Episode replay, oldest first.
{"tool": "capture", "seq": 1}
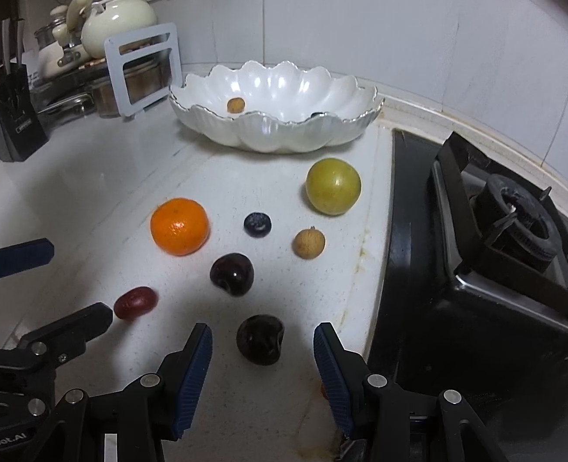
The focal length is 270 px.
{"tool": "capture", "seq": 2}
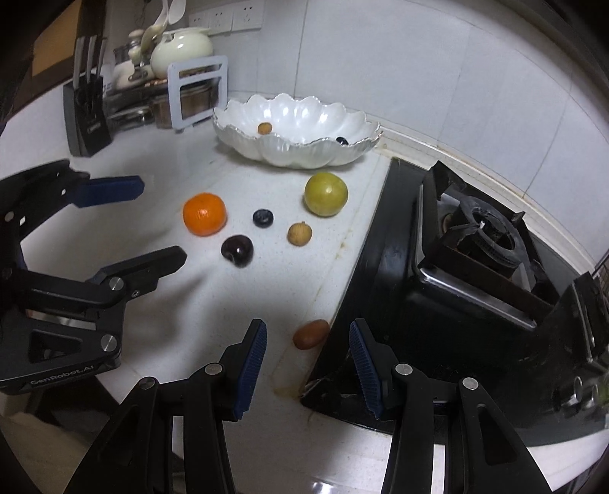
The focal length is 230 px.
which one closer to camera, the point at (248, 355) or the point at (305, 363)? The point at (248, 355).
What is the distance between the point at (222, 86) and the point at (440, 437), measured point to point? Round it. 29 inches.
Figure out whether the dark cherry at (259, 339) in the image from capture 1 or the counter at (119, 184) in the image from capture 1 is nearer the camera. The dark cherry.
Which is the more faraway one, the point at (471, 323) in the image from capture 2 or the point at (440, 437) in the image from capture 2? The point at (471, 323) in the image from capture 2.
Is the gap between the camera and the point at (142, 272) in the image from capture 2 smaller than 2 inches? No.
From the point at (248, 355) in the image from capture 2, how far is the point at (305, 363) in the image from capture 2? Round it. 3 inches.
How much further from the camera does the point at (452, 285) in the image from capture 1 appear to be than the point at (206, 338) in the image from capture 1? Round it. 3 inches.
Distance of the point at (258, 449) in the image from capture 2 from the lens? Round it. 4 inches.
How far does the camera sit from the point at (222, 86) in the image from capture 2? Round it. 17 inches.
